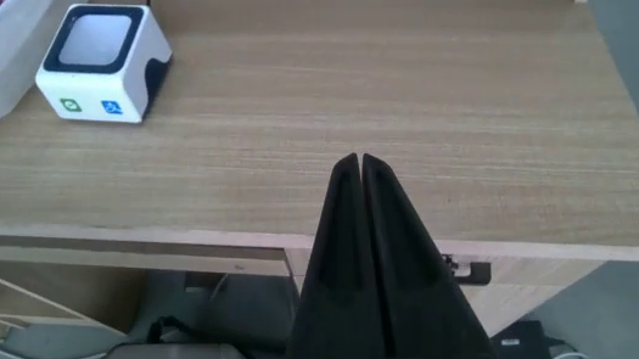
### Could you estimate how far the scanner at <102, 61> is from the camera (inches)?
The scanner at <102, 61> sits about 15.2 in away.

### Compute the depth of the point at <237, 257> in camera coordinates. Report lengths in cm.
Approximately 41.2 cm.

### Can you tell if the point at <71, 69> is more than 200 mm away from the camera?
Yep

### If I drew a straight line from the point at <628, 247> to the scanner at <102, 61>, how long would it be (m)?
About 0.499 m apart.

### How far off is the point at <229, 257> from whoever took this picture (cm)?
The point at <229, 257> sits about 41.2 cm away.

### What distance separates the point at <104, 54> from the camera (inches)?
The camera is 15.3 in from the point at <104, 54>.

